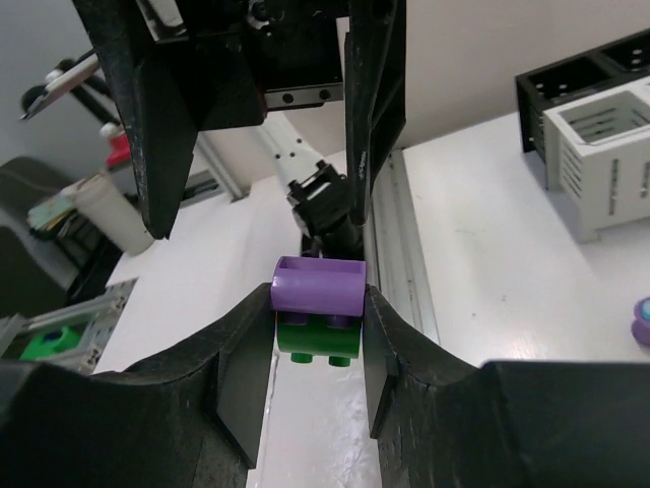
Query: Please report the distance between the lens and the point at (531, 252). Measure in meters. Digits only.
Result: 0.496
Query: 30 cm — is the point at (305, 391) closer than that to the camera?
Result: No.
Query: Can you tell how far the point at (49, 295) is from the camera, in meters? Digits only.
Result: 1.725
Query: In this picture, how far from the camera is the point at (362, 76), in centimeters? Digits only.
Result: 15.1
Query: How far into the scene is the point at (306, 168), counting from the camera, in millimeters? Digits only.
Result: 522
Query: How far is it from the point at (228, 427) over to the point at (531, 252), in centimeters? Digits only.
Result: 49.5
